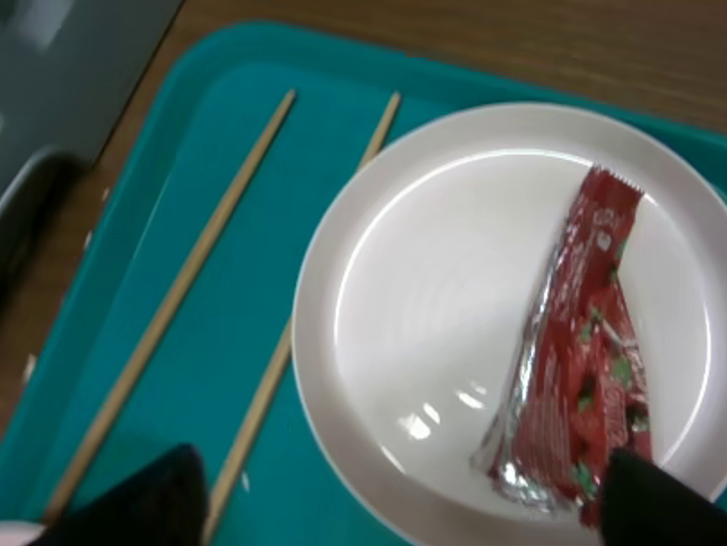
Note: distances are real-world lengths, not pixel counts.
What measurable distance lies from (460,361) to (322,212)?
0.314ft

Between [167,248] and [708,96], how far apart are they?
264 millimetres

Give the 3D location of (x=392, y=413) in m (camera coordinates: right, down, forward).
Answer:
(0.013, 0.059, 0.247)

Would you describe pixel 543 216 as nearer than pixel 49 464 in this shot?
Yes

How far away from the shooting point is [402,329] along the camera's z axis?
253 mm

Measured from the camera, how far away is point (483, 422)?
0.238 m

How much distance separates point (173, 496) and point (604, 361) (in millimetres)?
185

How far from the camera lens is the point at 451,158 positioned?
0.253 m

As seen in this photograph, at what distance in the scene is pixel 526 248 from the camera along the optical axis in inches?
9.68

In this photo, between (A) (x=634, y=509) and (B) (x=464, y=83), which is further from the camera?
(B) (x=464, y=83)

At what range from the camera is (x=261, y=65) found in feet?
0.989

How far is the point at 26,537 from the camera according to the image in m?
0.238

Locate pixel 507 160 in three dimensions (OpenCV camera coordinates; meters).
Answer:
(0.063, -0.049, 0.248)

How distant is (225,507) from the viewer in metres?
0.264

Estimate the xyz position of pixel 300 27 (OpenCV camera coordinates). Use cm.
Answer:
(-3.3, -13.0, 30.8)

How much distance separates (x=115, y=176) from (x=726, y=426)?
1.008ft

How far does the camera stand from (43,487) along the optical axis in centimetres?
28.9

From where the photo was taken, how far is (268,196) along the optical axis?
0.943 feet

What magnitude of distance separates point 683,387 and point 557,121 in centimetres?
11.7

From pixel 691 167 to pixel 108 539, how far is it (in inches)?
9.02

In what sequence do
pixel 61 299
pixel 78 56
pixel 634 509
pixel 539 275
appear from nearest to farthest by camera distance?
pixel 634 509
pixel 539 275
pixel 78 56
pixel 61 299

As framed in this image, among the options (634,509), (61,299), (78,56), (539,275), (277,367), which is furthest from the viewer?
(61,299)

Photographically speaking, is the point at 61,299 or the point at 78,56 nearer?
the point at 78,56
